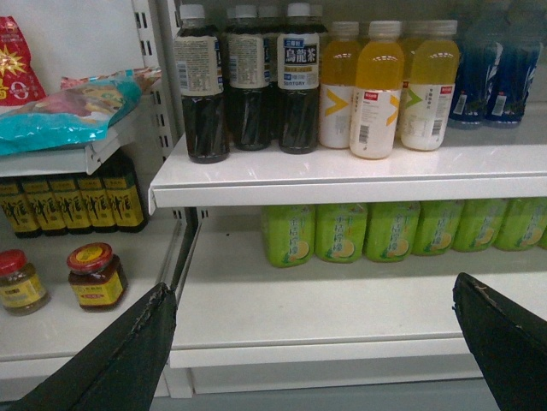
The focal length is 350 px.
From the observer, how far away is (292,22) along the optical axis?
48.1 cm

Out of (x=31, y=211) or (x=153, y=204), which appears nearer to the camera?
(x=153, y=204)

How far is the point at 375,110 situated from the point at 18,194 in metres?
0.764

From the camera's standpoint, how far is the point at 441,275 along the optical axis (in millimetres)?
689

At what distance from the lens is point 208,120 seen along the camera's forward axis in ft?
1.627

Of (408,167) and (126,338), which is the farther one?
(408,167)

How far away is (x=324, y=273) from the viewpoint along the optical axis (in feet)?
2.287

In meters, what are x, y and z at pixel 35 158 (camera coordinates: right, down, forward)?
(-0.302, -0.066, 0.424)

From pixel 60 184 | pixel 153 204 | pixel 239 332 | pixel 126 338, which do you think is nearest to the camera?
pixel 126 338

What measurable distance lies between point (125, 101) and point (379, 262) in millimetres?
556

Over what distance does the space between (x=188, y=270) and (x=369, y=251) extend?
1.237ft

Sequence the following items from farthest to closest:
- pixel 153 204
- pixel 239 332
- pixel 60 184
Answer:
pixel 60 184, pixel 239 332, pixel 153 204

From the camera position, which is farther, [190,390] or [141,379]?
[190,390]

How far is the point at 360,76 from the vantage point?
0.482 meters

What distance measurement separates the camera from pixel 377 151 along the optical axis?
51.4 centimetres

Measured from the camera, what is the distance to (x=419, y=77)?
0.509 metres

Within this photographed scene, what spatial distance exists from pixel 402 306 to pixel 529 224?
1.112 ft

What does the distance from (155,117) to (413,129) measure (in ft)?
1.784

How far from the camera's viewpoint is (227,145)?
0.535m

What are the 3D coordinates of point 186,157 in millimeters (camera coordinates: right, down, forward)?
(-149, -87, 551)

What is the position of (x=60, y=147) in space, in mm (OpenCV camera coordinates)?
(-270, -80, 423)

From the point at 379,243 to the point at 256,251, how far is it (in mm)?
262

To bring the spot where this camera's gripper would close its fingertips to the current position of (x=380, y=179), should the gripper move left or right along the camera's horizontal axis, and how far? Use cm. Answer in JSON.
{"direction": "right", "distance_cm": 13.0}

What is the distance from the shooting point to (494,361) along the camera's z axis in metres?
0.085

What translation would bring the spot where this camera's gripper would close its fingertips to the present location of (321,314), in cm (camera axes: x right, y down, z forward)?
(6.4, 15.8, 51.0)

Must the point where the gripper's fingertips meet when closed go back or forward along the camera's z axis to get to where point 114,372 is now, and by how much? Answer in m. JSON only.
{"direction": "back", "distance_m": 0.029}

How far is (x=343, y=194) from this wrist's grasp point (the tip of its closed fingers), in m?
0.387
